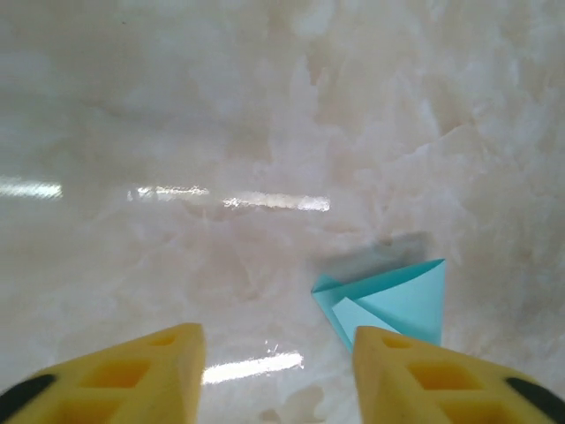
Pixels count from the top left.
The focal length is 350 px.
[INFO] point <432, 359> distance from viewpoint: 2.8 inches
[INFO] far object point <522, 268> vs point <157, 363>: Point <522, 268>
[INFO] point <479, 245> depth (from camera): 9.5 inches
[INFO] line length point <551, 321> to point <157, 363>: 14.3 inches
